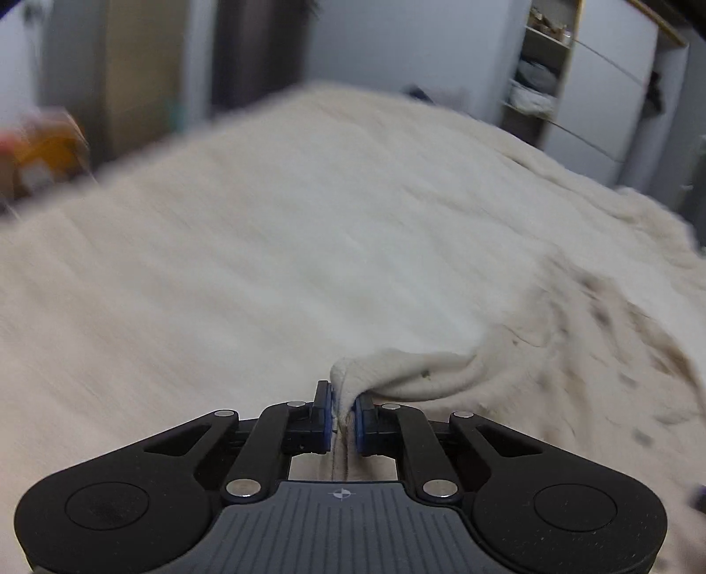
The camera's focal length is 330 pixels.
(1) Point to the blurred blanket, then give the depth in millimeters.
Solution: (265, 230), 380 mm
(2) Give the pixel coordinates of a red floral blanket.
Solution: I can't tell, because I don't see any red floral blanket.
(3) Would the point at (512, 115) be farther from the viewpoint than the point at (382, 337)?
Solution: yes
